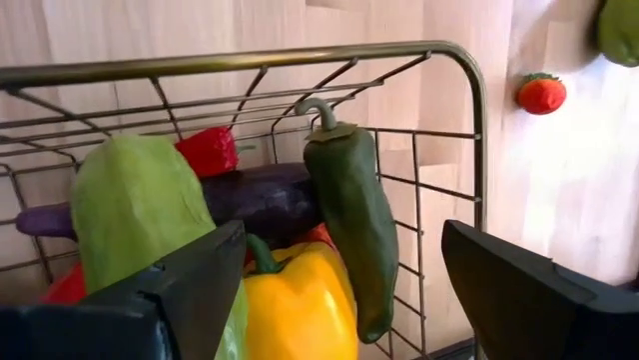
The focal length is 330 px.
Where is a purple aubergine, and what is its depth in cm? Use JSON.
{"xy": [254, 200], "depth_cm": 18.3}
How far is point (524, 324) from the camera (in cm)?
7.4
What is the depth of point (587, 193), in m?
0.374
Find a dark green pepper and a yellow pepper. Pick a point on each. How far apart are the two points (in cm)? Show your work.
Dark green pepper: at (351, 216), depth ≈ 16.1 cm
Yellow pepper: at (299, 310), depth ≈ 14.6 cm
Offset in the image plane ≈ 4.8 cm
Depth offset = 16.1 − 14.6 = 1.5 cm
Total distance = √(offset in the image plane² + depth offset²) = √(4.8² + 1.5²) = 5.0 cm
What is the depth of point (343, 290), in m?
0.168
